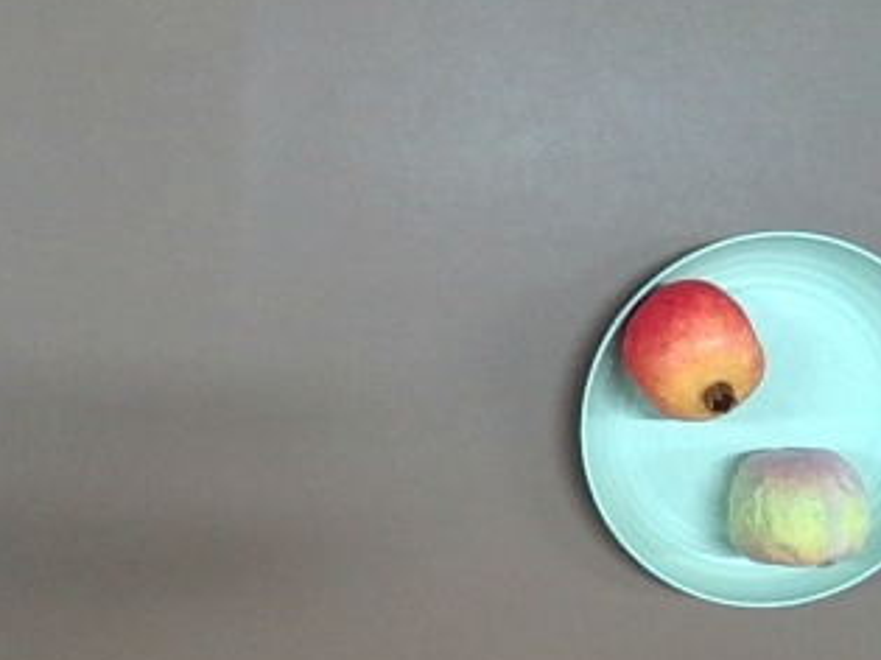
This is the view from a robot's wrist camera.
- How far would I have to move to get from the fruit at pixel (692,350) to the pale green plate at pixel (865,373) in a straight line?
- 13.4 cm
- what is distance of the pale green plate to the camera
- 64.5 cm
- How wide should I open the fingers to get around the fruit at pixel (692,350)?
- 6.8 cm
